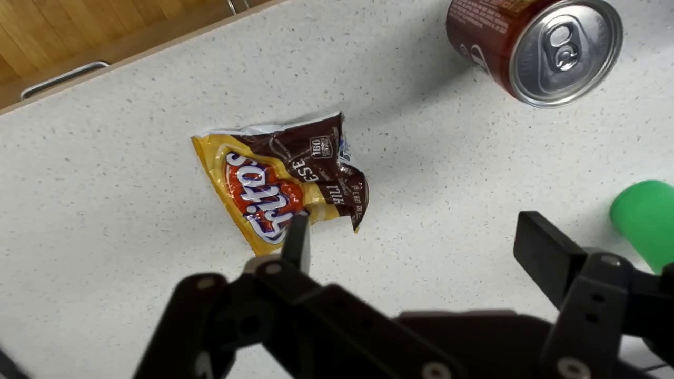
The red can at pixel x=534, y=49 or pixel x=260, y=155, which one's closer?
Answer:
red can at pixel x=534, y=49
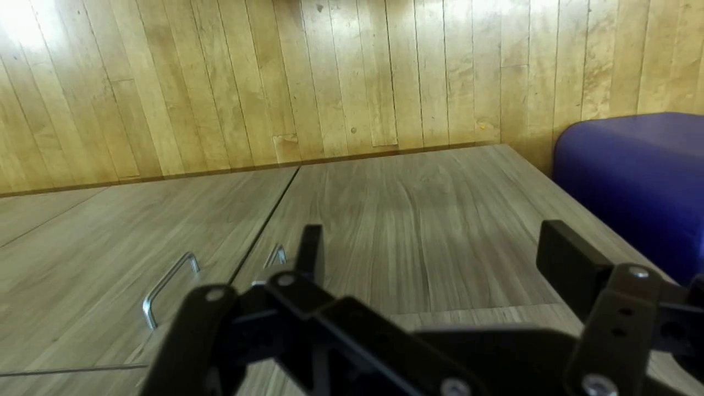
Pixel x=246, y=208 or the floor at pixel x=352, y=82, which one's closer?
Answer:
pixel x=246, y=208
